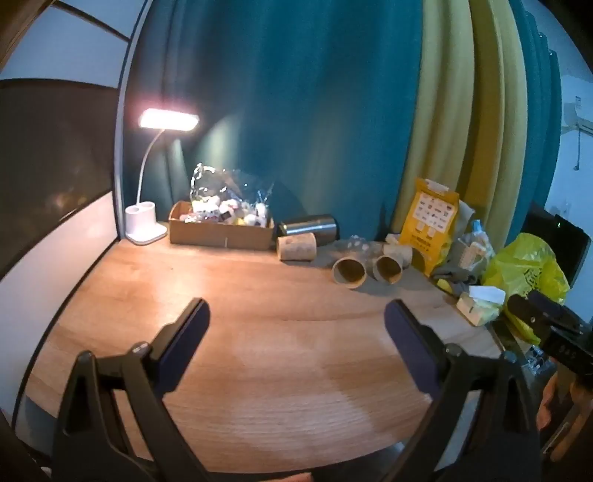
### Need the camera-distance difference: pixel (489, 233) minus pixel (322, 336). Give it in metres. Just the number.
0.339

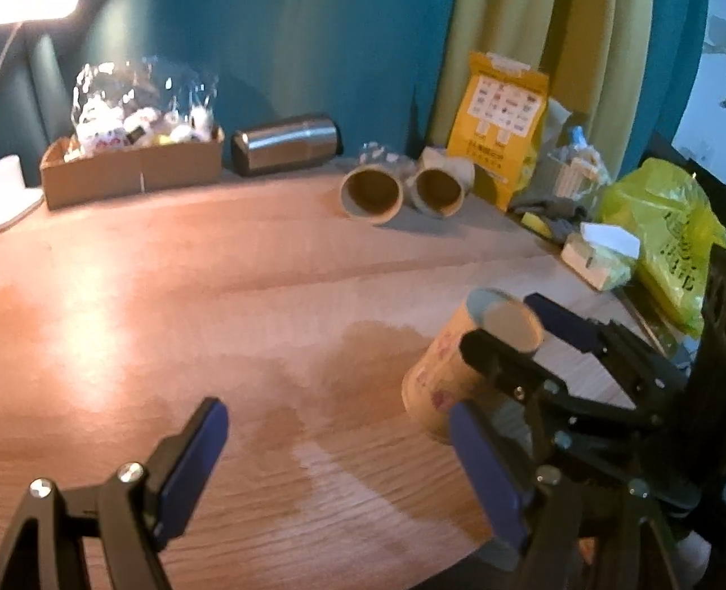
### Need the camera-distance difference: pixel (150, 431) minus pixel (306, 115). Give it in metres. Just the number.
-0.331

